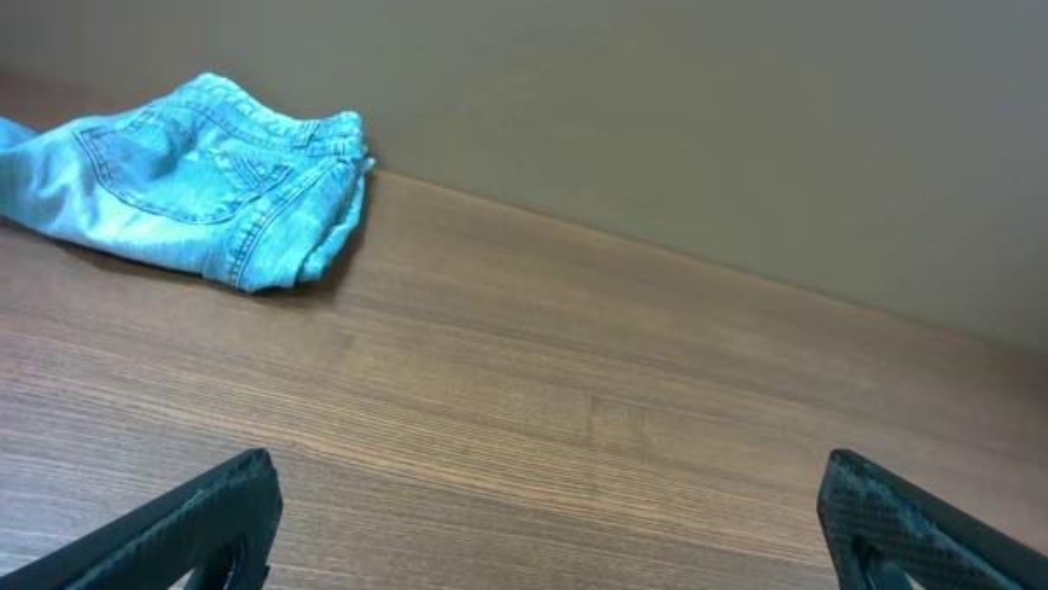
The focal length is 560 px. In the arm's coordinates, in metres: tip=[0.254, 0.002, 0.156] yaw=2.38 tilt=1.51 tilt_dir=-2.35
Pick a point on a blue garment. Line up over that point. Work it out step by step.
Blue garment: at (198, 184)
Spot straight below the gripper: below the picture
Gap right in the picture ≈ -0.239 m
Gap up in the picture ≈ 0.339 m
Picture right, in the arm's axes = (cos(yaw), sin(yaw)) = (cos(2.38), sin(2.38)) = (-0.724, 0.690)
Picture up, in the arm's axes = (-sin(yaw), cos(yaw)) = (-0.690, -0.724)
Move = gap right × picture right + gap up × picture up = -0.239 × (-0.724, 0.690) + 0.339 × (-0.690, -0.724) = (-0.061, -0.410) m
New position = tip + move = (0.254, 0.002) + (-0.061, -0.410) = (0.193, -0.408) m
Distance to move = √((-0.061)² + (-0.410)²) = 0.415 m
Lined up to begin with (within 0.02 m)? 0.415 ≥ 0.02, so no
